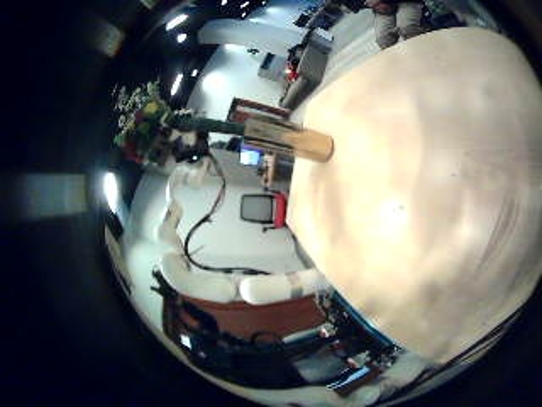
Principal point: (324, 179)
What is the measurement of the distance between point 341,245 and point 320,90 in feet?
9.088

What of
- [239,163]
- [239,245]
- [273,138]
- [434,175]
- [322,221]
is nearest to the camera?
[434,175]

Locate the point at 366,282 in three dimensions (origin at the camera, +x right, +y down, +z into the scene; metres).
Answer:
(0.096, 0.243, 0.239)

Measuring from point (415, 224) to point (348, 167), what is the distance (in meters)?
0.226

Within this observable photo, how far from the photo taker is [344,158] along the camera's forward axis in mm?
373

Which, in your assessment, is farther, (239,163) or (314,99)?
(239,163)

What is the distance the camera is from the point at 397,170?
9.19 inches

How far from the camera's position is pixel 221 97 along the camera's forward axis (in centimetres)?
270.7

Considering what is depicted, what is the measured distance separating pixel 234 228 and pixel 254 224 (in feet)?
1.245

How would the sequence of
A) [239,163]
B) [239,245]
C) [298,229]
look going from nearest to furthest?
[298,229] < [239,245] < [239,163]

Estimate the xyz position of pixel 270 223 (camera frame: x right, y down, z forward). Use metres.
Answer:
(-0.907, 0.709, 1.897)

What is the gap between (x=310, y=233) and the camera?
484 millimetres

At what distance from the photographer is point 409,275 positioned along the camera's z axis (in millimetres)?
170

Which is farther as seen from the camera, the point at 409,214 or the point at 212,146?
the point at 212,146

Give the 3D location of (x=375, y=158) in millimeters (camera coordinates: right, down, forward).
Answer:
(114, -48, 283)

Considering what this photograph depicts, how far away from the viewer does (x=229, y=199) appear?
200.2cm

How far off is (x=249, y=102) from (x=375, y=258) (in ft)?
15.378

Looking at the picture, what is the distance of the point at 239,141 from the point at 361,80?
11.126ft

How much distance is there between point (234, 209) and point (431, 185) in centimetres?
263.2

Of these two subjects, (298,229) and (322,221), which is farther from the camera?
(298,229)

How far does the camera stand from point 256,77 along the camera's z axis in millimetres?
3105

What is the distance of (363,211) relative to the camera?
292 mm

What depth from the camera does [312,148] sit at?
388mm
